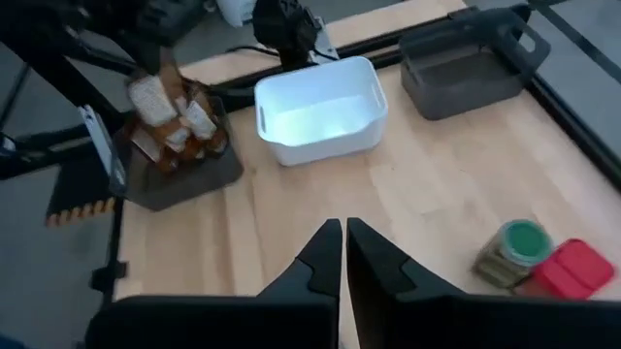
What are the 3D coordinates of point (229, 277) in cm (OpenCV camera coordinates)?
(-11.7, 14.5, 44.7)

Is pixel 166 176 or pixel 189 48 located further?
pixel 189 48

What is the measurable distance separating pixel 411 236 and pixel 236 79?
446 millimetres

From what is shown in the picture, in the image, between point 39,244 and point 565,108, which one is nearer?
point 565,108

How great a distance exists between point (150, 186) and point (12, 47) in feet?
0.864

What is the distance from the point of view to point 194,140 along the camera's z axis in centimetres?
51.1

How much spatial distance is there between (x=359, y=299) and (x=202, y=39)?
2.434m

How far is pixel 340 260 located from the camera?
0.074m

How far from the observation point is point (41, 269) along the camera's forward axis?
1.457 meters

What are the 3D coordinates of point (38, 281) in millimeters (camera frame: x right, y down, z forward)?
(-1256, 486, 1428)

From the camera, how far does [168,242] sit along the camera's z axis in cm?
49.2

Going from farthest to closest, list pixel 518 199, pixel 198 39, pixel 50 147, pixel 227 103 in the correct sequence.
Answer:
pixel 198 39, pixel 50 147, pixel 227 103, pixel 518 199

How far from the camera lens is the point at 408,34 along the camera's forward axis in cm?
53.2

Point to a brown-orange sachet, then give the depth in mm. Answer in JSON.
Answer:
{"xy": [150, 97], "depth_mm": 382}

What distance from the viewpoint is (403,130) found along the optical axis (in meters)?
0.526

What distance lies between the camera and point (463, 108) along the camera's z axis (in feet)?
1.676

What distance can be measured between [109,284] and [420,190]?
0.490 m

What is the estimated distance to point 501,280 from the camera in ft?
1.189
